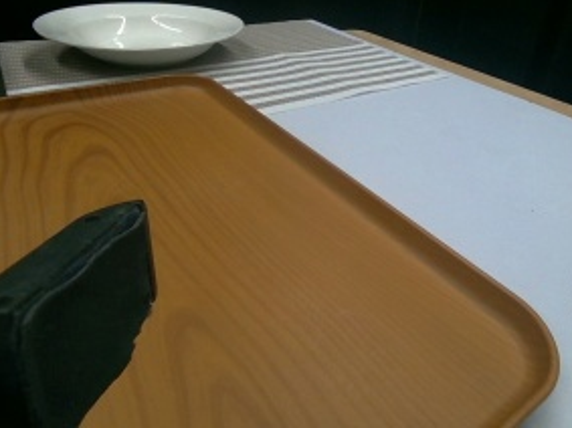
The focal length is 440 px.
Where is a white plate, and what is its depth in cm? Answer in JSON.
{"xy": [132, 33], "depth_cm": 52.0}
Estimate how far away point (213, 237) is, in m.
0.232
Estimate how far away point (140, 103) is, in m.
0.371
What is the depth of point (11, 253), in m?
0.211
